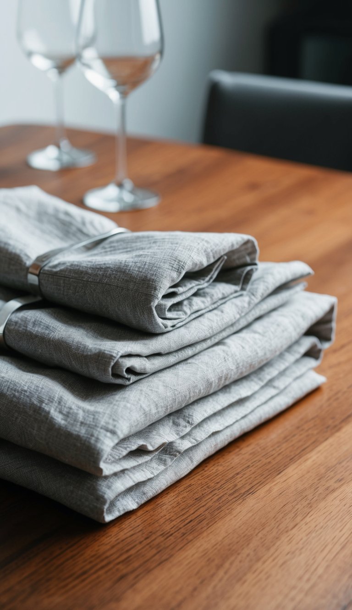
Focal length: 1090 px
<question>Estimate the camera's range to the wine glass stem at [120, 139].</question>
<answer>About 103.6 centimetres.</answer>
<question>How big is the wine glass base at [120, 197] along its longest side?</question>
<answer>About 7.1 centimetres.</answer>
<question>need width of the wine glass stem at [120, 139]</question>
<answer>About 0.9 centimetres.</answer>
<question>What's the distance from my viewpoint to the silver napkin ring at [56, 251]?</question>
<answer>About 73.6 centimetres.</answer>
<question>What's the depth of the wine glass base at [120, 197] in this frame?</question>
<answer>About 100.8 centimetres.</answer>
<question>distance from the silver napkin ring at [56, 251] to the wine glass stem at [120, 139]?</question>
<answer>About 32.5 centimetres.</answer>
